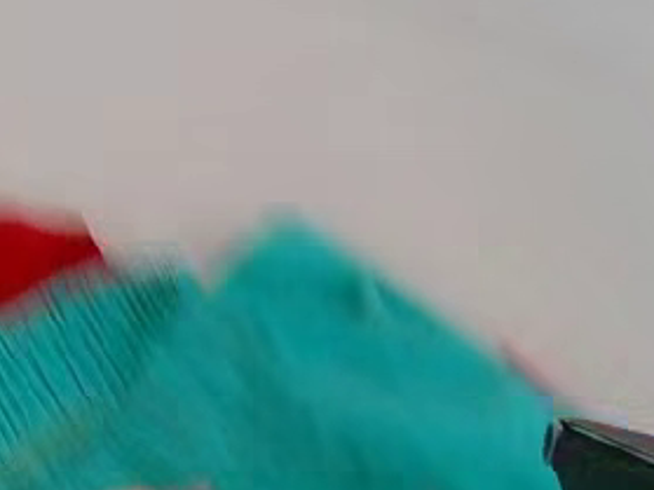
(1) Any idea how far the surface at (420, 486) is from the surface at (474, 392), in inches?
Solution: It's about 1.0 in.
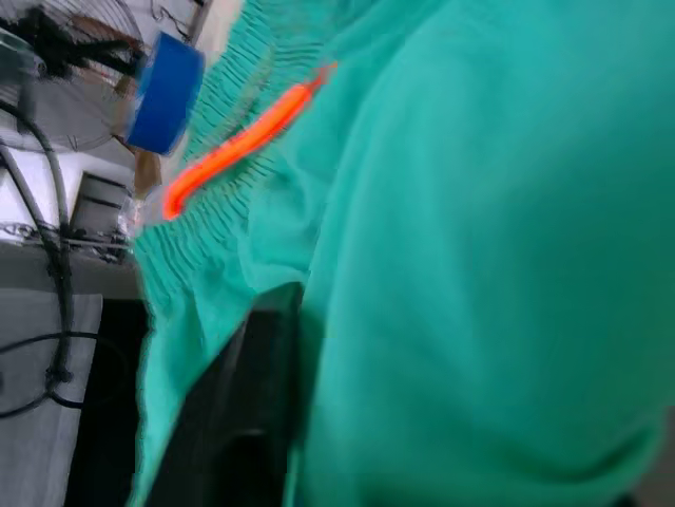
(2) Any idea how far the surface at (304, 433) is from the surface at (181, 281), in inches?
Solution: It's about 2.9 in.
